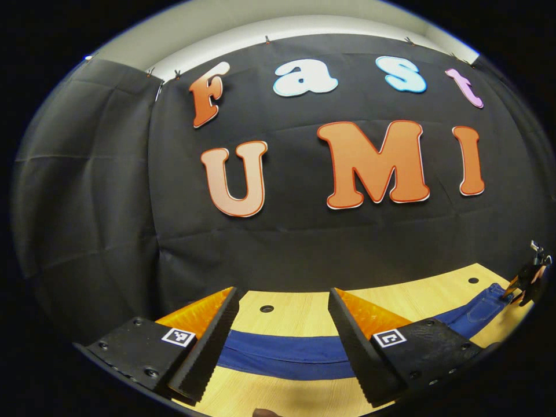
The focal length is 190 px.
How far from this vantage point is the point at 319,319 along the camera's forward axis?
484 mm

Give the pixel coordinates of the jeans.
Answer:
[285, 353]

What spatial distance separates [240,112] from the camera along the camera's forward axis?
23.70 inches

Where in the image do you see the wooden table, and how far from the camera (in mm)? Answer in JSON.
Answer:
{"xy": [296, 315], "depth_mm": 526}

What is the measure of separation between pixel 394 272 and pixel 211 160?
2.819 feet

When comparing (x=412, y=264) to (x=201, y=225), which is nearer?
(x=412, y=264)

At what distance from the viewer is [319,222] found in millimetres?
607

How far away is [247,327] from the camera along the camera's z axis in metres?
0.48

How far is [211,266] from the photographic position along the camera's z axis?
0.73 m

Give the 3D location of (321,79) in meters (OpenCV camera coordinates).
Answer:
(0.144, -0.515, 0.483)

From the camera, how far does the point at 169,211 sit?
70.6cm

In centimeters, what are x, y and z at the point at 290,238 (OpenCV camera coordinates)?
(4.4, 11.9, 64.3)

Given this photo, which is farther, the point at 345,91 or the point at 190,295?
the point at 190,295

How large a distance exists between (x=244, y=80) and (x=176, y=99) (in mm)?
357

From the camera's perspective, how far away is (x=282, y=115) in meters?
0.56

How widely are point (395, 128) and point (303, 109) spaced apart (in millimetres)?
308

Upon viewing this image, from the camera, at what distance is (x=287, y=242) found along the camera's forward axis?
649 mm

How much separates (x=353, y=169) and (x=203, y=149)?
57.3 centimetres
